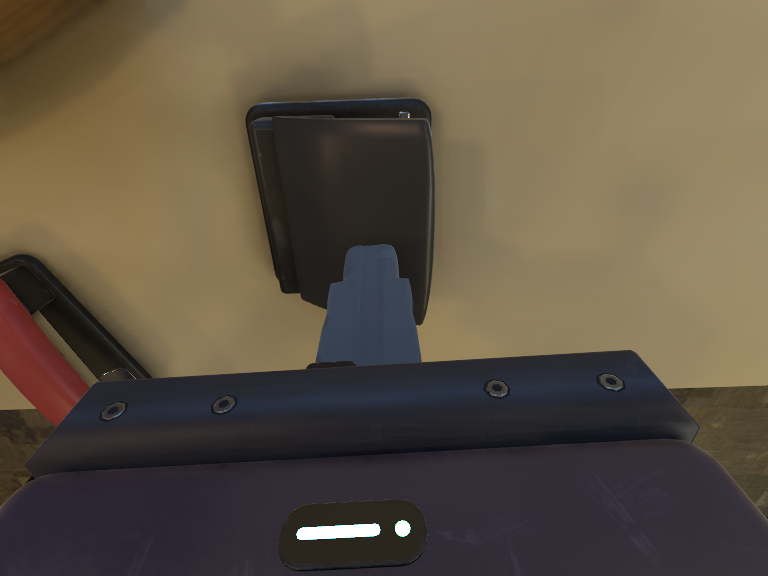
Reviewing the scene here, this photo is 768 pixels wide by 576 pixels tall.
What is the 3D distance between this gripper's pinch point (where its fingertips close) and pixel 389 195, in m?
0.039

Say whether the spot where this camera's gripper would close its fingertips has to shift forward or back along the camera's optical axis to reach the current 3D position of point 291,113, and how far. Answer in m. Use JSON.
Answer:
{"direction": "forward", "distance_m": 0.048}

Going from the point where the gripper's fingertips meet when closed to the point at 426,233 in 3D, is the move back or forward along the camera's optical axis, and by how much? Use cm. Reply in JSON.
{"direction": "forward", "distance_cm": 2.3}

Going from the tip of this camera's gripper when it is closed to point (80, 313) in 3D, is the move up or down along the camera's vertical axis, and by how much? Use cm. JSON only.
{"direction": "down", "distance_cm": 2.8}

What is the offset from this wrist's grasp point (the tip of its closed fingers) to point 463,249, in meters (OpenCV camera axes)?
(0.061, -0.018, 0.108)

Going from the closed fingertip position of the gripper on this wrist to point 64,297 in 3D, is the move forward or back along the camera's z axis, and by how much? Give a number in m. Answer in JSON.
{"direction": "forward", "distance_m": 0.115}

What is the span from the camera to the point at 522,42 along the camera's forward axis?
21.0cm

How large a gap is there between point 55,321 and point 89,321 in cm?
2.4

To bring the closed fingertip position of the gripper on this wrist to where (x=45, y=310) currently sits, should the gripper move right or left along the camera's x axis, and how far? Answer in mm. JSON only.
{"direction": "left", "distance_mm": 245}

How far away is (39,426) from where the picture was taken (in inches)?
69.57

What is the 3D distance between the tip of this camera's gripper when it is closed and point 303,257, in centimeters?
7.3

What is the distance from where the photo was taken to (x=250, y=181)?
246 millimetres

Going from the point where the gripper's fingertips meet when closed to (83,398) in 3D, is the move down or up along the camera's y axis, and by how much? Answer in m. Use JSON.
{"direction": "down", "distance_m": 0.031}

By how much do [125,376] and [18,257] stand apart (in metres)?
0.114

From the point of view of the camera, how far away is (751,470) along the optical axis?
2.005m

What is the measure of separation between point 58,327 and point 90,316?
2.6cm

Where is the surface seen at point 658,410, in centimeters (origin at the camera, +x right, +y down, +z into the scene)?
(4.6, 2.1, 6.4)

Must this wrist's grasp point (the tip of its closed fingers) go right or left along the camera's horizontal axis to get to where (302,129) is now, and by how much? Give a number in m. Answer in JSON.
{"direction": "left", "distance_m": 0.034}

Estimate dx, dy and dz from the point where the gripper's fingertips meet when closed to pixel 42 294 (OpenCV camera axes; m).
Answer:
(-0.234, 0.014, 0.105)

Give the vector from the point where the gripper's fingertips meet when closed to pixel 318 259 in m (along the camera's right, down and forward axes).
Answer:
(-0.032, -0.007, 0.052)
